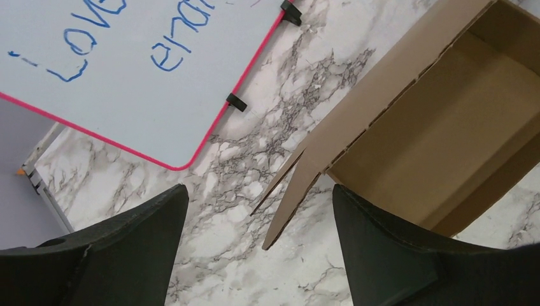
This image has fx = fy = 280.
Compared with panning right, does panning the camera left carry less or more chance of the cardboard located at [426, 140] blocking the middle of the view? less
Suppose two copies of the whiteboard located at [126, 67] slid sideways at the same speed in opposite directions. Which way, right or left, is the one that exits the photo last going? right
